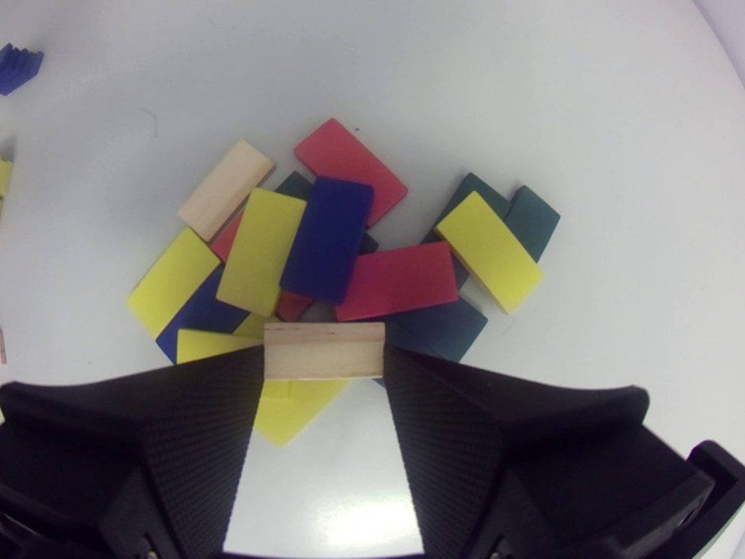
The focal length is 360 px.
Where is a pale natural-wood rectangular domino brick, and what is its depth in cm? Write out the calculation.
Location: (244, 168)
Endpoints: (191, 227), (258, 150)
Size in pixels = √((258 − 191)² + (227 − 150)²) = 102 px
Real size ≈ 4.0 cm
Depth = focal length × real size ÷ size in pixels = 360 × 4.0 ÷ 102 = 14.1 cm
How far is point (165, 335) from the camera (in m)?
0.126
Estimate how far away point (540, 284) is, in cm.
12.4
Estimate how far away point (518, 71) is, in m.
0.135
